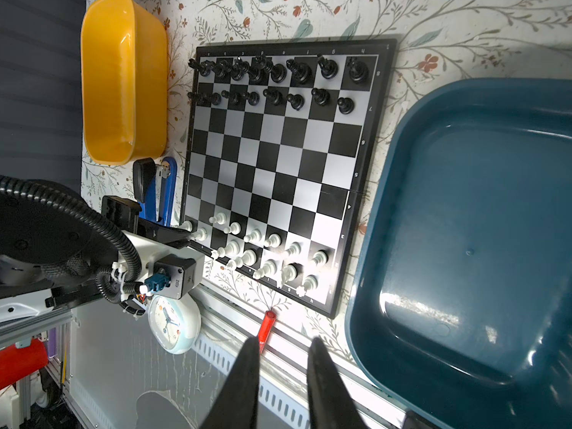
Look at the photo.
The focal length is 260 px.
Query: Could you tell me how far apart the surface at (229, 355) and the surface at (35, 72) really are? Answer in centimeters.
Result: Around 68.5 cm.
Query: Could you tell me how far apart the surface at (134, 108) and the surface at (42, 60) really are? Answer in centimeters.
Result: Around 39.0 cm.
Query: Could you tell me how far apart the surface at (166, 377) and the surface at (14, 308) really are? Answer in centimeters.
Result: Around 28.6 cm.
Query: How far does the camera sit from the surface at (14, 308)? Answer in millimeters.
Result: Around 315 mm.
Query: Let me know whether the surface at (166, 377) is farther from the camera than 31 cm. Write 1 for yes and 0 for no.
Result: 1
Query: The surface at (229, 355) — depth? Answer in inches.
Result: Somewhere near 16.3 in.
